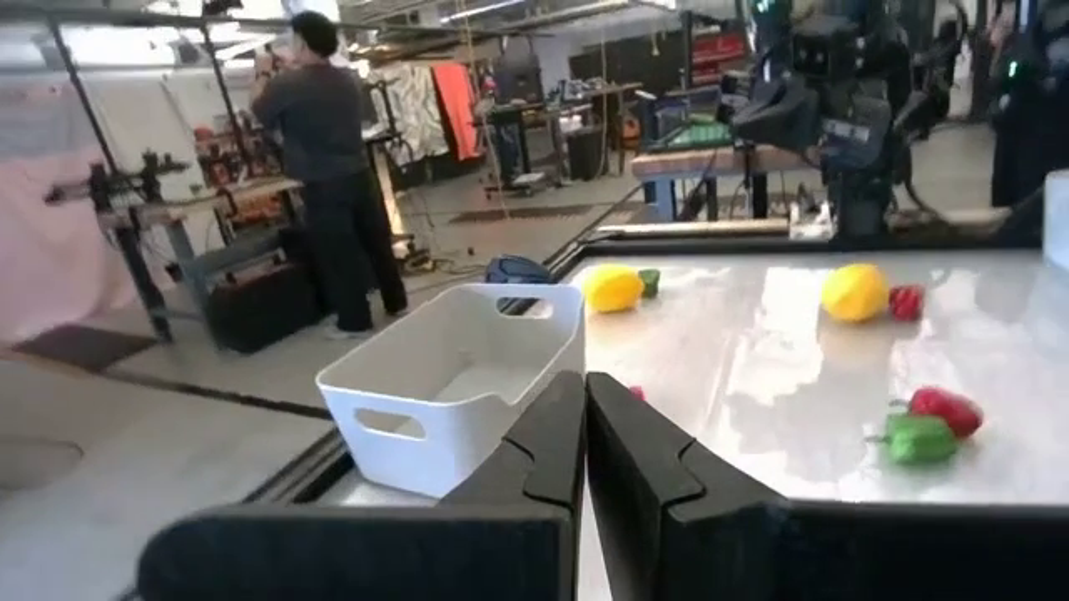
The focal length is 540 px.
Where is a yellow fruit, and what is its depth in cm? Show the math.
Position in the image: (856, 291)
Endpoints: (855, 264), (855, 321)
Apparent size = 321 - 264 = 57 px
Actual size ≈ 5.1 cm
Distance = focal length × actual size / apparent size = 540 × 5.1 / 57 = 48.3 cm
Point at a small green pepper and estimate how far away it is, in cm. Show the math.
Position in the image: (919, 434)
Endpoints: (921, 416), (921, 463)
Apparent size = 463 - 416 = 47 px
Actual size ≈ 2.7 cm
Distance = focal length × actual size / apparent size = 540 × 2.7 / 47 = 31.0 cm
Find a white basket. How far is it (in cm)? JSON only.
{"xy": [451, 414], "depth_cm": 30.6}
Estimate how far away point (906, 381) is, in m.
0.395
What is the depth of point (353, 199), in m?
2.955
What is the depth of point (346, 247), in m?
2.971
